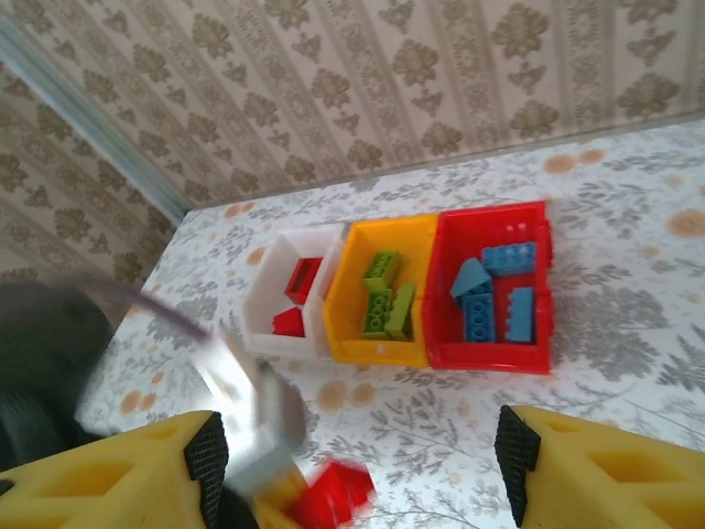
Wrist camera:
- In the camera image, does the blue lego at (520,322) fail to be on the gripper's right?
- No
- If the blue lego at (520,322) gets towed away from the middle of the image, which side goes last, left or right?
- Left
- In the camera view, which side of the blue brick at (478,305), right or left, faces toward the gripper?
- Left
